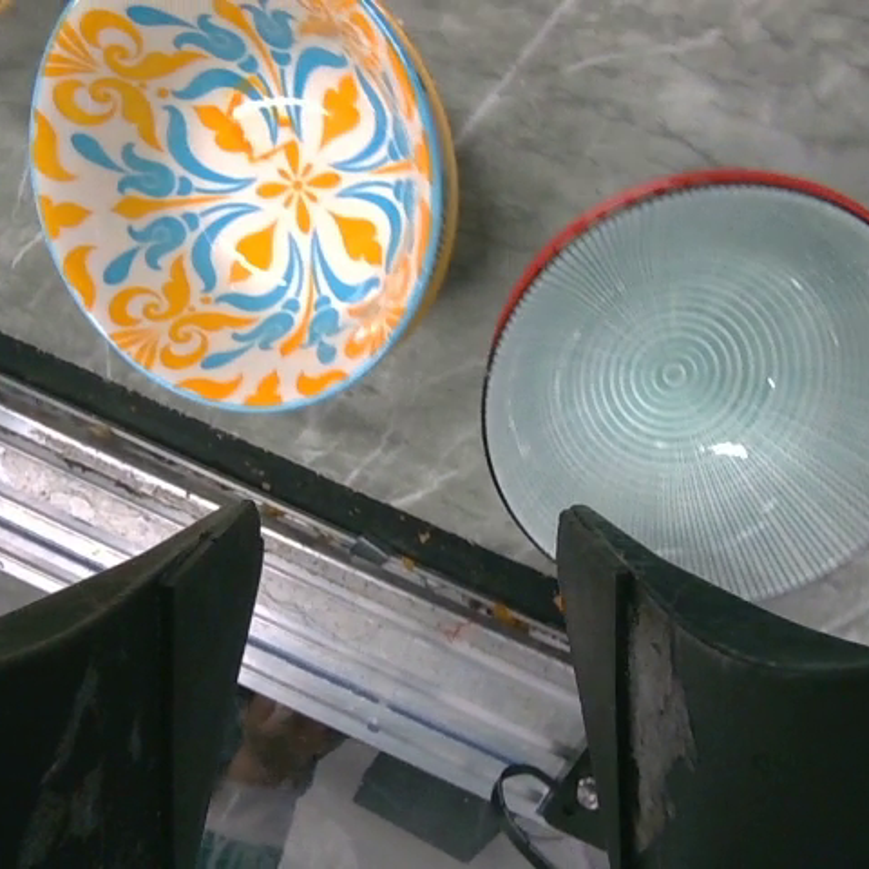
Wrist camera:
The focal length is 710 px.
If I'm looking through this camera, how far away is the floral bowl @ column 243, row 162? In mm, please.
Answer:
229 mm
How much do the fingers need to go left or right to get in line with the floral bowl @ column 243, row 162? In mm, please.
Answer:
Left 59 mm
